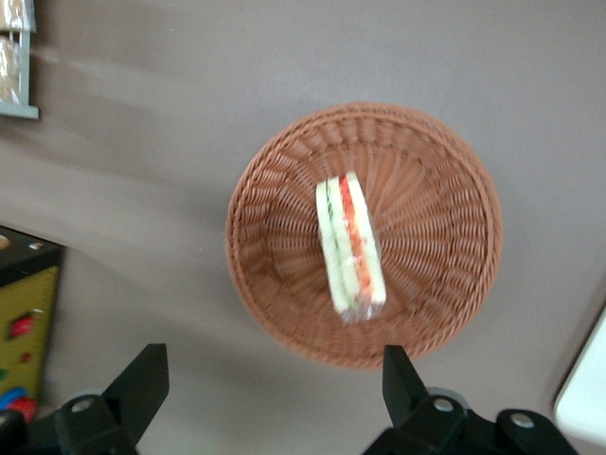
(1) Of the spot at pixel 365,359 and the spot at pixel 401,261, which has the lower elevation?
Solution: The spot at pixel 401,261
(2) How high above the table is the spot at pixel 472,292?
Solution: 0.055 meters
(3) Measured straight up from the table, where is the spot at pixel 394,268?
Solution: 0.018 meters
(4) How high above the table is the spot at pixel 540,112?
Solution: 0.000 meters
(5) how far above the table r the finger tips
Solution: 0.291 meters
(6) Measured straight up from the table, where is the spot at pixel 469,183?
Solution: 0.050 meters
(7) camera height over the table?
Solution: 0.439 meters
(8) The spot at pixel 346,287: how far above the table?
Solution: 0.126 meters
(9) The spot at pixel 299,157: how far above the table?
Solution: 0.024 meters
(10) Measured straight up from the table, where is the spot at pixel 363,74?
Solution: 0.000 meters
